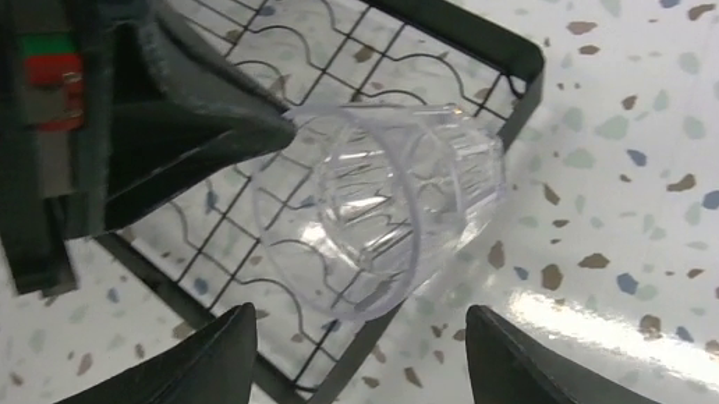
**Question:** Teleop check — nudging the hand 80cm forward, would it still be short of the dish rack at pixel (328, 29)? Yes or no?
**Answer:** no

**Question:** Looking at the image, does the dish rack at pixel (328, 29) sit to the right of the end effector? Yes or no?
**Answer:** no

